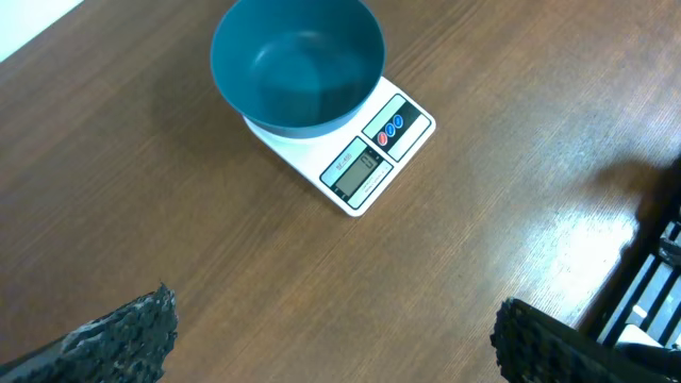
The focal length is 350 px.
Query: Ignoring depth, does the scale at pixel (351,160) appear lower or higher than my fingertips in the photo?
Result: higher
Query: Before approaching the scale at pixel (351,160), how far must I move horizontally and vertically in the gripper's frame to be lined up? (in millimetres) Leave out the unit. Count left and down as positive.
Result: -11, 67
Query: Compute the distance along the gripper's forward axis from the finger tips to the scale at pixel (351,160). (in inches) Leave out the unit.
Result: 11.6
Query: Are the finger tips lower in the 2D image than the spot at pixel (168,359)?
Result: no
